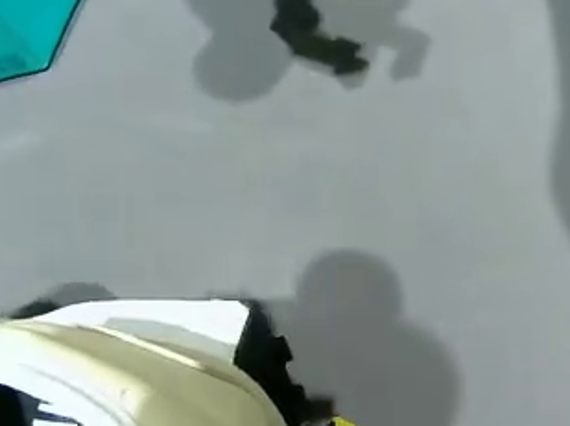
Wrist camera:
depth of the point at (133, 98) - 12.1 inches
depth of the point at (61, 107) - 12.2 inches
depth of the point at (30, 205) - 11.4 inches
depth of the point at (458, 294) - 10.2 inches
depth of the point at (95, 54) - 12.7 inches
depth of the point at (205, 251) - 10.8 inches
